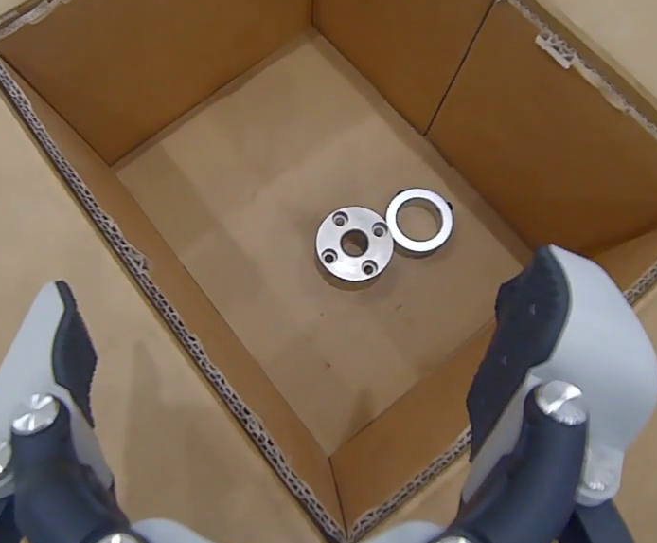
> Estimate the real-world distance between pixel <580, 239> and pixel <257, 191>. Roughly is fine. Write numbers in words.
Twenty-four centimetres
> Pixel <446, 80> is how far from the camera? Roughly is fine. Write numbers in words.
Thirty centimetres
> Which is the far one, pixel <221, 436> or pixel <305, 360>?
Pixel <305, 360>
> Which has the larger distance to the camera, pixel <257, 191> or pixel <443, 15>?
Pixel <257, 191>
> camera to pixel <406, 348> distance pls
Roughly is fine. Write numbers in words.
Thirty-four centimetres
